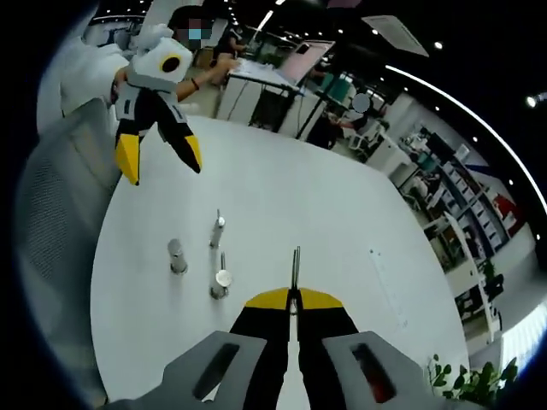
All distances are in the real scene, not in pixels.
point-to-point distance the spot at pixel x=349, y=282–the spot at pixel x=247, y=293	21 centimeters
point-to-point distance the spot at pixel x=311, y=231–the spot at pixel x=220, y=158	27 centimeters
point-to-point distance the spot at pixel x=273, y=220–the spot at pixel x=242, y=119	198 centimeters
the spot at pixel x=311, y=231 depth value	38 centimeters
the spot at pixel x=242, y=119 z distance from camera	193 centimeters
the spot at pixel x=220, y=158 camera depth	40 centimeters
